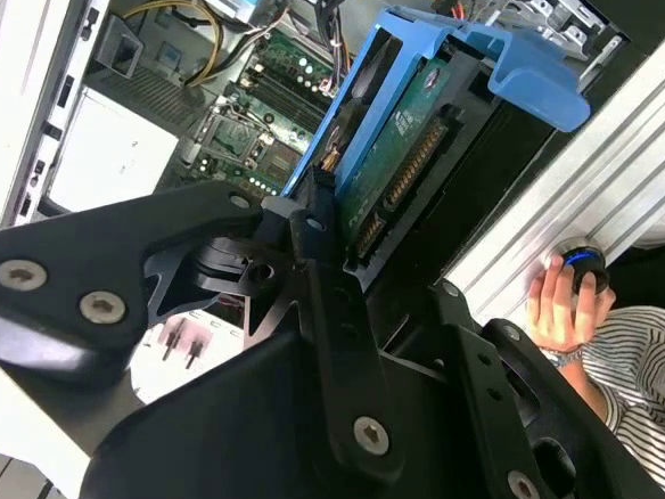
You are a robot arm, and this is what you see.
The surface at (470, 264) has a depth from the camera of 617 mm.
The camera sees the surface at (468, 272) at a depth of 624 mm.
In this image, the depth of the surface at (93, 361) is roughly 62 mm.
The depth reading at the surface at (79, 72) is 326 mm.
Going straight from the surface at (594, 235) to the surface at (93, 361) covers 651 mm.
